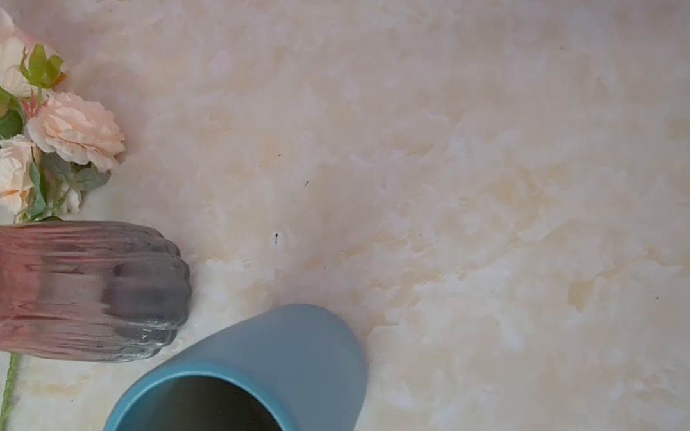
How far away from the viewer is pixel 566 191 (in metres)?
0.345

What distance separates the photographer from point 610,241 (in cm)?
33.7

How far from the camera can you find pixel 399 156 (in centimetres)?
35.5

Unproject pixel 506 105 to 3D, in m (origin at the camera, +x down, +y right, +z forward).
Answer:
(-0.073, 0.115, 0.359)

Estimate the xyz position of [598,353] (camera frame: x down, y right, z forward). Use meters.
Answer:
(0.092, 0.173, 0.323)

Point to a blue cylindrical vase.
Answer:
(282, 357)

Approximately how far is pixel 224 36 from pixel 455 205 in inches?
9.27

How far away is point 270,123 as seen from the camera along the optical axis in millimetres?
365

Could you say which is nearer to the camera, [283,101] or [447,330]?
[447,330]

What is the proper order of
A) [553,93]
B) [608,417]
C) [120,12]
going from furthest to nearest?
[120,12] → [553,93] → [608,417]

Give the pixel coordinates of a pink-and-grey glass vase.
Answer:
(35, 290)

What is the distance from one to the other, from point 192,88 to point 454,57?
21.4 centimetres

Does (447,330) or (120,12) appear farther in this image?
(120,12)

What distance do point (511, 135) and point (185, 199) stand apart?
0.852 ft

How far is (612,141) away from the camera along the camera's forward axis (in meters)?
0.350

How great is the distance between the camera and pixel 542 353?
32.4cm

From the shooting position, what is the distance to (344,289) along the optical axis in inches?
13.30

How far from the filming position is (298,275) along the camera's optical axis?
0.341 metres

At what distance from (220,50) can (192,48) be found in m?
0.027
